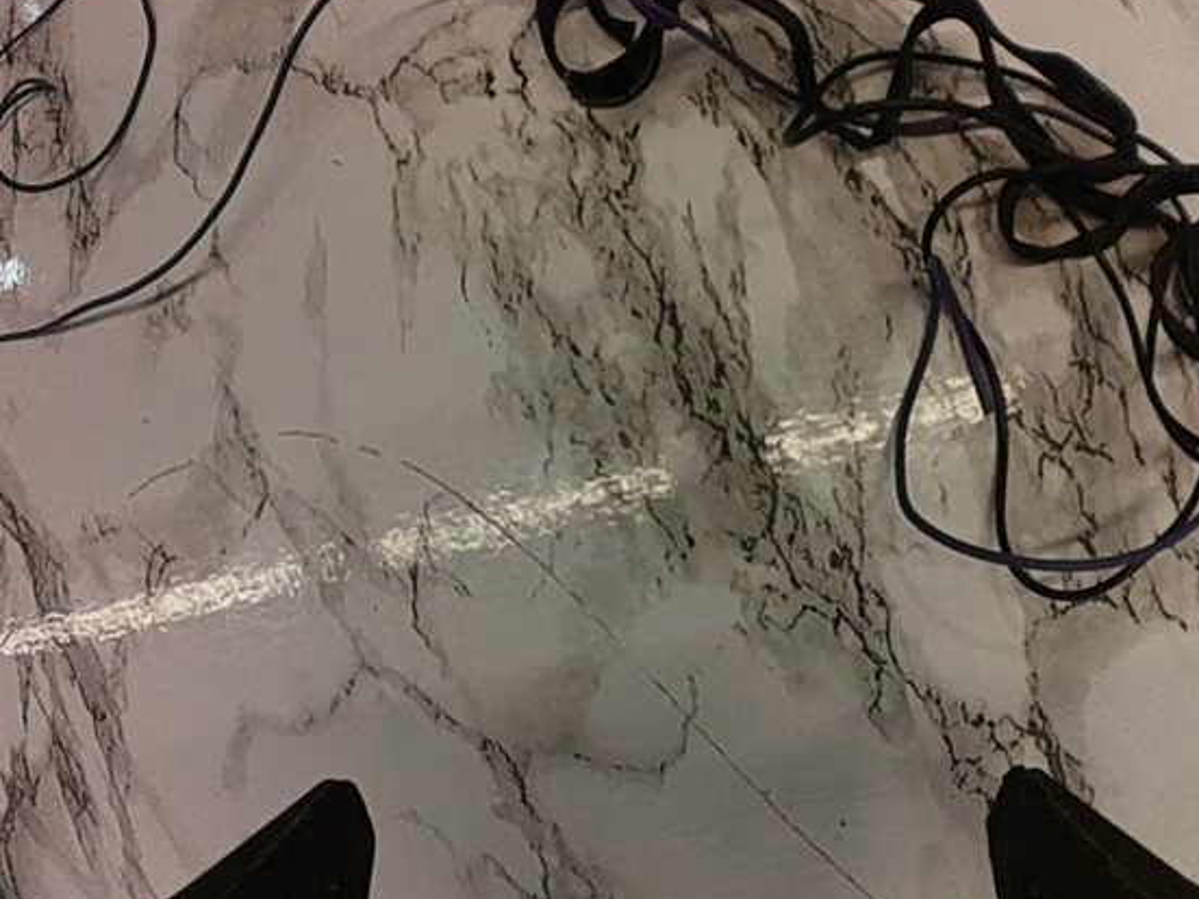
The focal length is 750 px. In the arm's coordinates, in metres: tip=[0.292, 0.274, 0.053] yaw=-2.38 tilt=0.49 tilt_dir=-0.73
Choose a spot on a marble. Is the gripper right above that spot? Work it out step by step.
Marble: pixel (470, 500)
Spot straight below the gripper: (692, 732)
Offset right in the image ≈ -0.041 m
Offset up in the image ≈ 0.045 m
Image right, in the arm's axes = (cos(yaw), sin(yaw)) = (cos(-2.38), sin(-2.38)) = (-0.724, -0.690)
Image up, in the arm's axes = (-sin(yaw), cos(yaw)) = (0.690, -0.724)
Move = offset right × image right + offset up × image up = -0.041 × (-0.724, -0.690) + 0.045 × (0.690, -0.724) = (0.061, -0.004) m
New position = tip + move = (0.292, 0.274) + (0.061, -0.004) = (0.353, 0.270) m
Distance to move = √(0.061² + (-0.004)²) = 0.061 m
Lined up (within 0.02 m)? 0.061 ≥ 0.02, so no
